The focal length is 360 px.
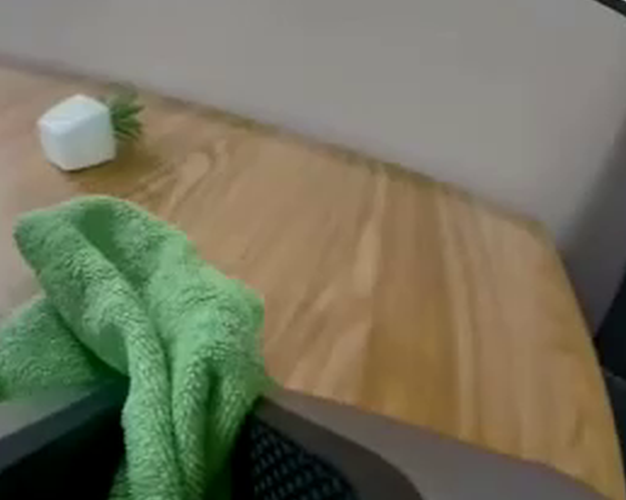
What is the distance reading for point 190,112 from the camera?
15.79 inches

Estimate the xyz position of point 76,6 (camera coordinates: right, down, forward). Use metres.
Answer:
(-0.306, -0.344, 0.365)

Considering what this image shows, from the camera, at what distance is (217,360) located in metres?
0.09

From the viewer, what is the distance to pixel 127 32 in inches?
15.14

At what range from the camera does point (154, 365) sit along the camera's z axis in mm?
83

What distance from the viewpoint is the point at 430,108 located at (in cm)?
39.5

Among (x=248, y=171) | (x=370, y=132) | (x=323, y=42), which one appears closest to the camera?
(x=248, y=171)

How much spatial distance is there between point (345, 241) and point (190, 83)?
29.4 cm

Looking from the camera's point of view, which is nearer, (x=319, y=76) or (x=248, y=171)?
(x=248, y=171)

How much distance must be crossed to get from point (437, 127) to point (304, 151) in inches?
5.95

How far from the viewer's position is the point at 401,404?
19.9 cm

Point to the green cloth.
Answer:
[132, 331]

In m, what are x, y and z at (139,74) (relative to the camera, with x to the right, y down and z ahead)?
(-0.221, -0.239, 0.416)

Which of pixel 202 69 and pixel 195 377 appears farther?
pixel 202 69

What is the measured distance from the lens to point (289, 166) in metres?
0.36

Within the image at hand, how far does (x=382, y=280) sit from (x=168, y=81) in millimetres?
362

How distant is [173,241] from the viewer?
0.381 ft
